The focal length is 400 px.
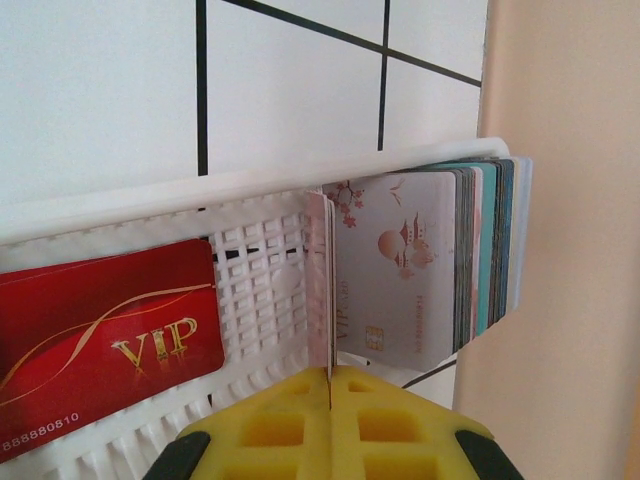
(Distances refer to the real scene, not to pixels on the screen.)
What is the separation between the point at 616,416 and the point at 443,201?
0.221 m

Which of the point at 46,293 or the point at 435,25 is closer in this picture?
the point at 46,293

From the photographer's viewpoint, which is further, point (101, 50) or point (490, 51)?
point (490, 51)

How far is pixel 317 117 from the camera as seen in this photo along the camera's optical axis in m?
0.184

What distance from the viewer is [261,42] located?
0.160 meters

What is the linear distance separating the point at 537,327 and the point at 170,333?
0.850 feet

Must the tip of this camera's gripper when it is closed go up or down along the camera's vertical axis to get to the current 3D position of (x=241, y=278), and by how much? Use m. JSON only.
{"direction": "up", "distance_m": 0.020}

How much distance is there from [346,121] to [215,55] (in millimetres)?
71

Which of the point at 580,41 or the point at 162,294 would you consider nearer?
the point at 162,294

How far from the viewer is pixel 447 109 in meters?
0.248

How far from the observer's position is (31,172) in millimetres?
117

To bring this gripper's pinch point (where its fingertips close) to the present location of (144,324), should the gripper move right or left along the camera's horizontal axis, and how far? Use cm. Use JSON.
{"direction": "left", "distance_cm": 6.5}

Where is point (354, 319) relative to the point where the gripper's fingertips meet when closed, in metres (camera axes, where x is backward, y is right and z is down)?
(-0.095, 0.014, 0.001)

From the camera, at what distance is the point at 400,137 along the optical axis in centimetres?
22.3

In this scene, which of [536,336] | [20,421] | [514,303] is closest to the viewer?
[20,421]

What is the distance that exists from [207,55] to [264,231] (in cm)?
7.2

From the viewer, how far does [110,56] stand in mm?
127

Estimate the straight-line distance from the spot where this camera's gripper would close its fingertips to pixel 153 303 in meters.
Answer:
0.080

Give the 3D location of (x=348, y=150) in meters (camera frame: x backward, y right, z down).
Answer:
(-0.198, 0.014, -0.047)

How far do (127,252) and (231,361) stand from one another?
65 millimetres

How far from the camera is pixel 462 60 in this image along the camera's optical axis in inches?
9.87

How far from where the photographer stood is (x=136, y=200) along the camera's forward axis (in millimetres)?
136

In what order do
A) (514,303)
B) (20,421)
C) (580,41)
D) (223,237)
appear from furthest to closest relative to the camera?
(580,41), (514,303), (223,237), (20,421)

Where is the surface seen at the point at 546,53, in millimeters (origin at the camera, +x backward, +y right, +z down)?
(-264, 153, -129)

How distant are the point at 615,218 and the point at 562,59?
11.0 cm

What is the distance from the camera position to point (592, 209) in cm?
25.7

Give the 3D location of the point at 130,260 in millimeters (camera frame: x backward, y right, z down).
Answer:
(-136, -65, 6)
